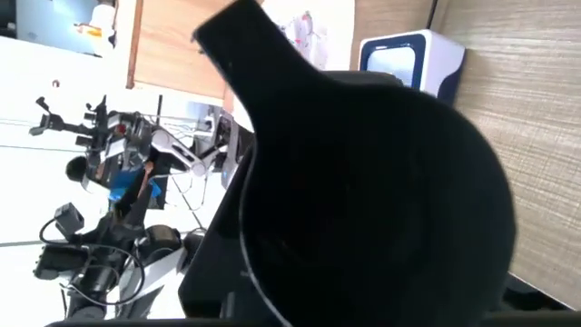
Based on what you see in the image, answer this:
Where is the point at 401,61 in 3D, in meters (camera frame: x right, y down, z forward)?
(0.115, -0.104, 0.303)

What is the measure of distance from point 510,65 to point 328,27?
29.7 centimetres

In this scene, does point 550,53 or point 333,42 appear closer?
point 550,53

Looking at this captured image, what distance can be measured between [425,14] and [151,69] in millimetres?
681

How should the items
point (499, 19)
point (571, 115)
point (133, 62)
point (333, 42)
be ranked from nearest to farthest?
point (571, 115), point (499, 19), point (333, 42), point (133, 62)

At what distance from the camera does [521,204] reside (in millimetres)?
259

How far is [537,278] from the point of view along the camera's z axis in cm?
24.5

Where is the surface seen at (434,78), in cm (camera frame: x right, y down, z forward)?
(14.4, -8.3, 29.2)

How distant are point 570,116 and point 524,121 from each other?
0.031 meters

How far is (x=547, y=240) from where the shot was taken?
0.797 feet

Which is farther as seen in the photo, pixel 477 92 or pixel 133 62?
pixel 133 62

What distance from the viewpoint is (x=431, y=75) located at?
0.947 feet

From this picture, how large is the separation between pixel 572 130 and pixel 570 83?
0.130 ft

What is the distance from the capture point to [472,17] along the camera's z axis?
0.313m

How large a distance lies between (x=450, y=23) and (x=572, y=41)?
11.8 cm

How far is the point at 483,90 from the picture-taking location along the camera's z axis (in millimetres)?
295

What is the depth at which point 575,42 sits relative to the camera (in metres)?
0.242

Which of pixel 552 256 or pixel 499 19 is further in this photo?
pixel 499 19

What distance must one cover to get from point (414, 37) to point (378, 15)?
15.9 cm

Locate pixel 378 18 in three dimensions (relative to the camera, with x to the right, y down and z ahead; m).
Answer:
(0.127, -0.205, 0.422)

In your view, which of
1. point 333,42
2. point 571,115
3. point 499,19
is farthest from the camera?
point 333,42

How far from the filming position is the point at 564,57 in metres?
0.246

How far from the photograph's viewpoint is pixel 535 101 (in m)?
0.259
